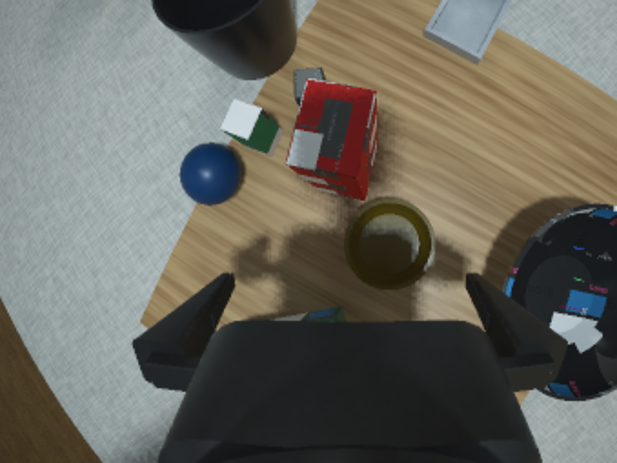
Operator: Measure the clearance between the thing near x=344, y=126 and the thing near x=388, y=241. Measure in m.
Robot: about 0.004 m
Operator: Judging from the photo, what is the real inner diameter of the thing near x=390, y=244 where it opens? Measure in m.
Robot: about 0.053 m
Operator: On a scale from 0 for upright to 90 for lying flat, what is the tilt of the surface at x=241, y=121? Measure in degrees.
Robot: about 89 deg
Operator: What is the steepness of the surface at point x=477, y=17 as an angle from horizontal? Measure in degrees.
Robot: about 0 deg
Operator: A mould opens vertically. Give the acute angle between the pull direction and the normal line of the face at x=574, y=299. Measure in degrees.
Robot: about 0 deg
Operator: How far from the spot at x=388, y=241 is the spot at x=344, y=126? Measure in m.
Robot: about 0.119 m
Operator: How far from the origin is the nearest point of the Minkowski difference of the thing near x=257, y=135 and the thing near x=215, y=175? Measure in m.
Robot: about 0.008 m
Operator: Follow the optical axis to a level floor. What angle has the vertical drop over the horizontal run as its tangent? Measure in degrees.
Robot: about 80 deg
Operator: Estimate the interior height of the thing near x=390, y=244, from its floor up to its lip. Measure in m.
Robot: about 0.015 m
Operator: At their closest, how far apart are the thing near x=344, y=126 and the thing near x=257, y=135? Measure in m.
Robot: about 0.036 m
